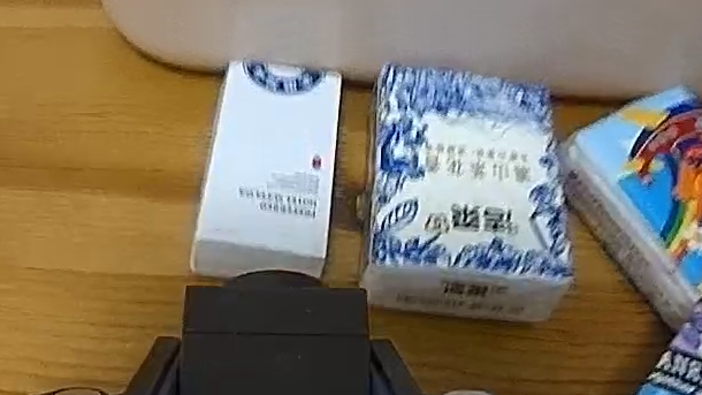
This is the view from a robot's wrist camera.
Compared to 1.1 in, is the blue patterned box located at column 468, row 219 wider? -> Yes.
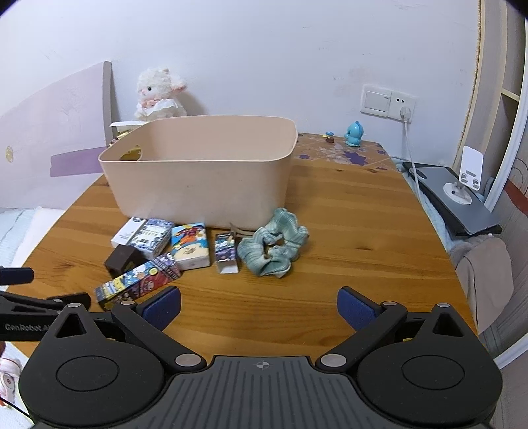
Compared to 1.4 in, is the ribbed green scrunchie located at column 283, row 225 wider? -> Yes.
